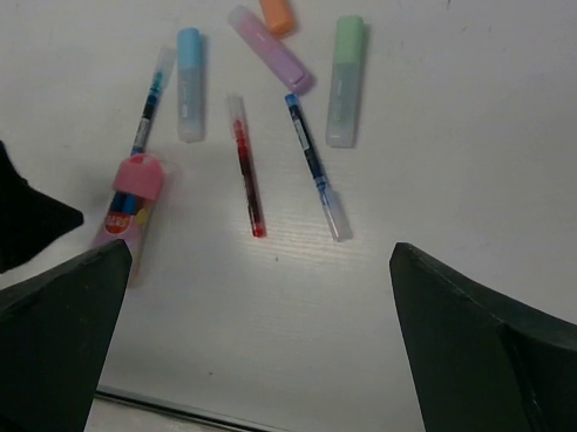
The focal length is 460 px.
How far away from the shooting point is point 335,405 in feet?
1.212

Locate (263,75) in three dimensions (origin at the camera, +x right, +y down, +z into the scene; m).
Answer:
(-0.024, -0.135, 0.435)

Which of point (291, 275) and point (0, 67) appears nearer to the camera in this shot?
point (291, 275)

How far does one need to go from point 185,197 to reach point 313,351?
18.6 cm

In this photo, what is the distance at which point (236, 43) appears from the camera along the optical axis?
45.0 cm

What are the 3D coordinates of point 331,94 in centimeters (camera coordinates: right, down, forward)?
(3.7, -10.7, 39.9)

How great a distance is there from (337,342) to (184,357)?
0.465ft

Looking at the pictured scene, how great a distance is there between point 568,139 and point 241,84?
0.281 m

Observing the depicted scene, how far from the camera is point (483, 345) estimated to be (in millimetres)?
85

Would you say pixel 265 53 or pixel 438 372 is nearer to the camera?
pixel 438 372

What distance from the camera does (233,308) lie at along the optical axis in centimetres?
40.9

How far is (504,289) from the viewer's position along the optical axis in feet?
1.121

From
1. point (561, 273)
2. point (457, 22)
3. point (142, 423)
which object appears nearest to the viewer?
point (561, 273)

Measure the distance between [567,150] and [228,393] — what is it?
13.08 inches

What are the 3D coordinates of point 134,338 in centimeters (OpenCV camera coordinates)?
(-14.7, 11.7, 43.8)

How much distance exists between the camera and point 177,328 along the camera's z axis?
0.425 m

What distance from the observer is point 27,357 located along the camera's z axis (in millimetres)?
91

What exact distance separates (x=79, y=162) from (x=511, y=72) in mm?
431

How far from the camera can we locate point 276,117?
42.3 centimetres

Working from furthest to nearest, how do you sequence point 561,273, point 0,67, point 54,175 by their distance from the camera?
point 0,67, point 54,175, point 561,273

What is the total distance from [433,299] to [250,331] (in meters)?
0.308

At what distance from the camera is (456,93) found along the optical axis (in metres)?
0.373

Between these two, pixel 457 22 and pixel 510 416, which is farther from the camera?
pixel 457 22
